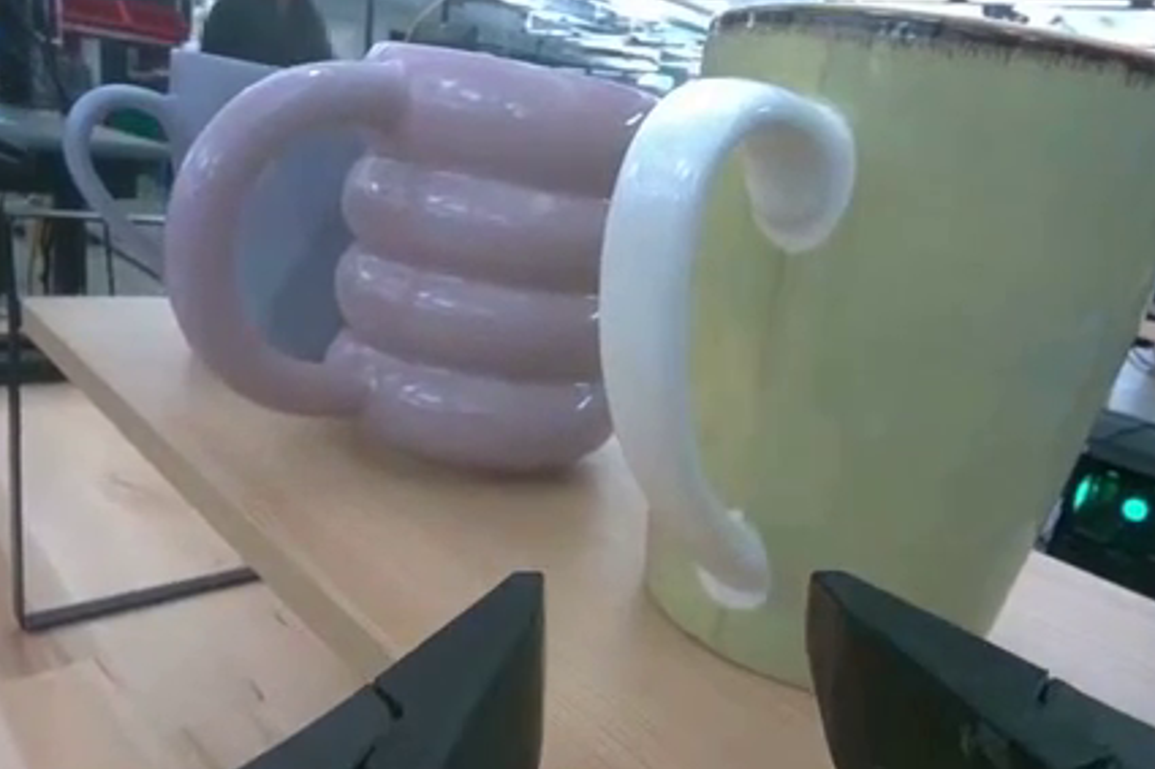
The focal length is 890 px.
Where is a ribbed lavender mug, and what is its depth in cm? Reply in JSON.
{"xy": [463, 354], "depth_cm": 22.8}
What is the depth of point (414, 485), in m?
0.235
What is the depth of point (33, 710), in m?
0.340
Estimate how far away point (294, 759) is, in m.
0.063
